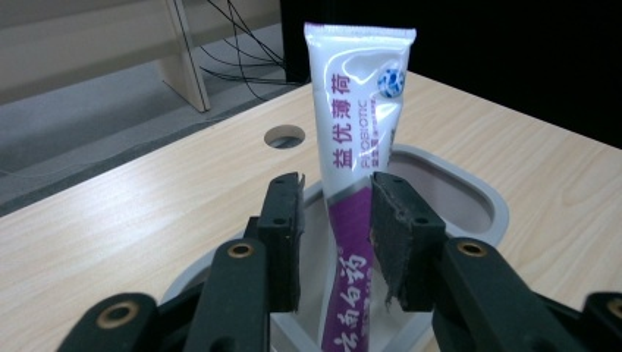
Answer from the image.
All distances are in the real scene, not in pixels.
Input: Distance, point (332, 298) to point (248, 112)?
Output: approximately 338mm
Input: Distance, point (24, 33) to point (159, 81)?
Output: approximately 822mm
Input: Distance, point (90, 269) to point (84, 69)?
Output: approximately 1245mm
